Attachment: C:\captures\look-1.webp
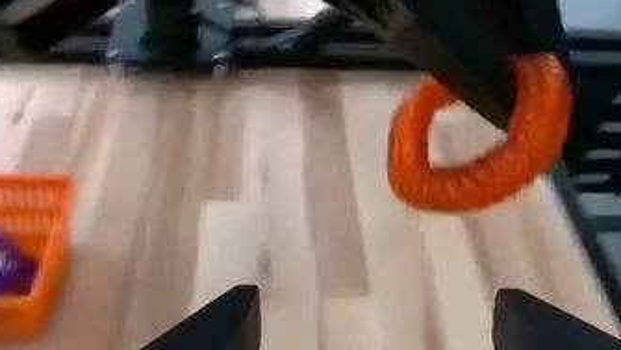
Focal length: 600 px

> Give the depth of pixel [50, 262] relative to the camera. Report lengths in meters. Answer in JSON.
{"result_m": 0.391}
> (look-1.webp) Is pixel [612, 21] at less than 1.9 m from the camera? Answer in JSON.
{"result": false}
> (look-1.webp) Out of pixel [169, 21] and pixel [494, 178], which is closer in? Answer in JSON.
{"result": "pixel [494, 178]"}
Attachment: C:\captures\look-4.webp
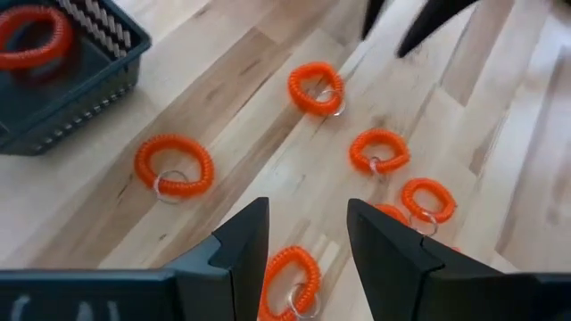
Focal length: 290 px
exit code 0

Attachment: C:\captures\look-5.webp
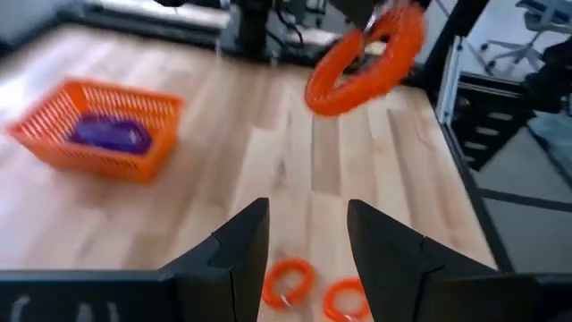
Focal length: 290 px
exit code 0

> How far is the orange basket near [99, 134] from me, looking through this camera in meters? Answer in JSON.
{"result_m": 0.328}
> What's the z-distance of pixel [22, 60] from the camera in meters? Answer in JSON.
{"result_m": 0.467}
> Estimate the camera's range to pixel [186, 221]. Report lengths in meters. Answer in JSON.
{"result_m": 0.320}
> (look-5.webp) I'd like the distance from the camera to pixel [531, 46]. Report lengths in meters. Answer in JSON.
{"result_m": 3.101}
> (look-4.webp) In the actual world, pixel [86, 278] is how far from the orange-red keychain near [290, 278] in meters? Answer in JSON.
{"result_m": 0.197}
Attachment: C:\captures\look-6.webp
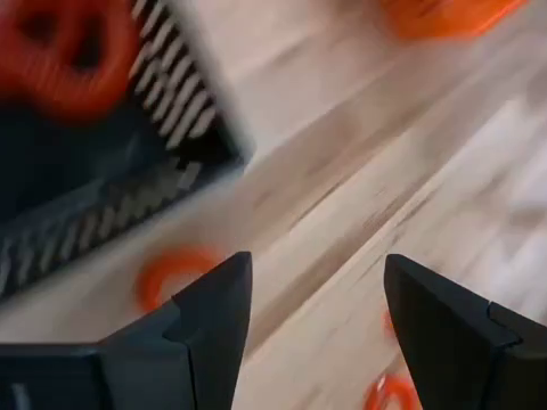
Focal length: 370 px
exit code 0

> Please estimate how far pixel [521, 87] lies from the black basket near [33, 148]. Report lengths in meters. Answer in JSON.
{"result_m": 0.394}
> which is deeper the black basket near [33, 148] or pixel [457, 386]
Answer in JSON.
{"result": "black basket near [33, 148]"}
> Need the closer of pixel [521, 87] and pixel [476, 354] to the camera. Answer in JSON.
{"result": "pixel [476, 354]"}
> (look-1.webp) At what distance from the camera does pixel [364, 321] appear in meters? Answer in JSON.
{"result_m": 0.435}
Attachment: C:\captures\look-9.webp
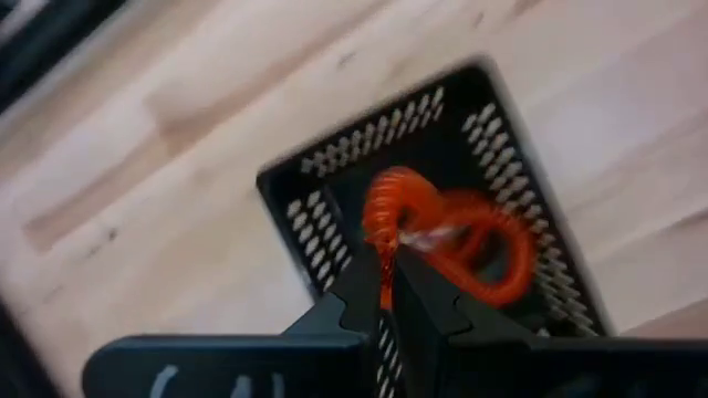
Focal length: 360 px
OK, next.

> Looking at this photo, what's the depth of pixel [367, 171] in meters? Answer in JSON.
{"result_m": 0.211}
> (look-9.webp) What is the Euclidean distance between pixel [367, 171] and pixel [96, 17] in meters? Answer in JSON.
{"result_m": 0.202}
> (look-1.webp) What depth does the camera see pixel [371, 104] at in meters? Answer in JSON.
{"result_m": 0.645}
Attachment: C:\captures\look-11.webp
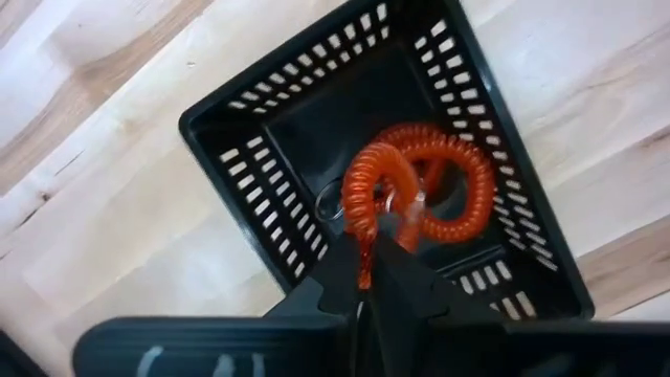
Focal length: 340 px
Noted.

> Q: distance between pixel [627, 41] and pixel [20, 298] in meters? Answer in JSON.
{"result_m": 0.407}
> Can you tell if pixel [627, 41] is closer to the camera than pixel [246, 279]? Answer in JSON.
{"result": true}
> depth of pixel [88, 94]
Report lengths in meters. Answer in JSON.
{"result_m": 0.196}
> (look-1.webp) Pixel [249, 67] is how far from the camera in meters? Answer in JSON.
{"result_m": 0.679}
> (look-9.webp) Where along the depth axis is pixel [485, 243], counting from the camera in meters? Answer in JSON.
{"result_m": 0.195}
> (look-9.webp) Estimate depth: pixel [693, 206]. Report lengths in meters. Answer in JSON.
{"result_m": 0.186}
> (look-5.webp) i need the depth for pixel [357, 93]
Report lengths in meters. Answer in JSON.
{"result_m": 0.108}
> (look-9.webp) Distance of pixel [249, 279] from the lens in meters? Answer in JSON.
{"result_m": 0.237}
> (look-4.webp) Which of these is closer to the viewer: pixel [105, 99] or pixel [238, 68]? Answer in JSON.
{"result": "pixel [105, 99]"}
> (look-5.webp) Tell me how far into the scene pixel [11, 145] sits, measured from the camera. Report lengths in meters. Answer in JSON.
{"result_m": 0.353}
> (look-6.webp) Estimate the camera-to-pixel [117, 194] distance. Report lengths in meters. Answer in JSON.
{"result_m": 0.167}
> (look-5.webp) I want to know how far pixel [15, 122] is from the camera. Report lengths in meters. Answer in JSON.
{"result_m": 0.302}
